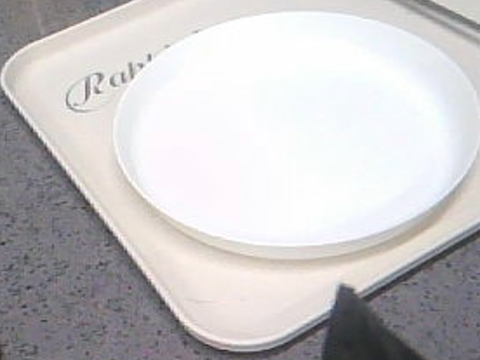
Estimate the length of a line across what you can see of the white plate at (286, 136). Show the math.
Actual size ≈ 18.1 cm
Edges: (113, 135), (479, 135)
Size in the image = 479 - 113 = 366 px
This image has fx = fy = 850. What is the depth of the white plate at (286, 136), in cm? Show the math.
Depth = focal length * actual size / size in the image = 850 * 18.1 / 366 = 42.0 cm
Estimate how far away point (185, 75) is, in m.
0.485
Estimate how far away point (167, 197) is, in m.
0.421
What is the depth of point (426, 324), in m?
0.353
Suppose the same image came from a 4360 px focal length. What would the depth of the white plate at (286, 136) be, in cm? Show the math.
Depth = focal length * actual size / size in the image = 4360 * 18.1 / 366 = 215.6 cm
